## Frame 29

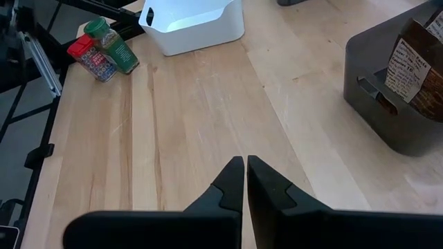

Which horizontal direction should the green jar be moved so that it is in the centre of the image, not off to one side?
Right

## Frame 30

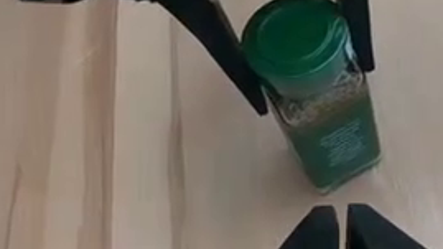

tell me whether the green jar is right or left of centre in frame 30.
Right

